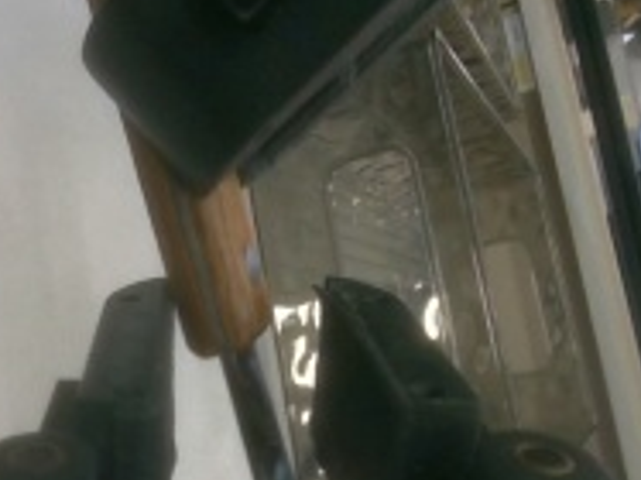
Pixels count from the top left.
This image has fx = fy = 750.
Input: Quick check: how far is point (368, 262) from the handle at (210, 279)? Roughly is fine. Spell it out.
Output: Eighteen centimetres
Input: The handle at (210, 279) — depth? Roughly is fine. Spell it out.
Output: Eight centimetres
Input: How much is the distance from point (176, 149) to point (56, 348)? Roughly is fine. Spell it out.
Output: Eleven centimetres
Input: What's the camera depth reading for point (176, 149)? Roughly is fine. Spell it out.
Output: Seven centimetres
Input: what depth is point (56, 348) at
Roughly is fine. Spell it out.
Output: Sixteen centimetres
